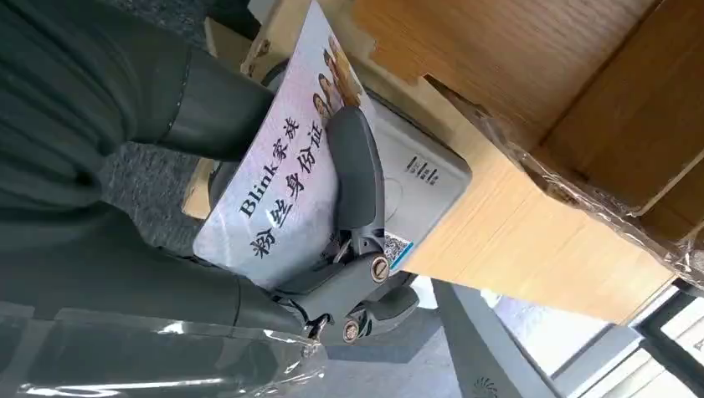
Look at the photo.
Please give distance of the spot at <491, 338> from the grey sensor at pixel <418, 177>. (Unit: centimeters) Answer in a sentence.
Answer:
The actual distance between the spot at <491, 338> and the grey sensor at pixel <418, 177> is close to 124.6 cm.
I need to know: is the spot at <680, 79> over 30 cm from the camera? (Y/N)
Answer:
N
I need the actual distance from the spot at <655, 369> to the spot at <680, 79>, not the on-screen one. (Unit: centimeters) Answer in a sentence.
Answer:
The actual distance between the spot at <655, 369> and the spot at <680, 79> is close to 381.7 cm.
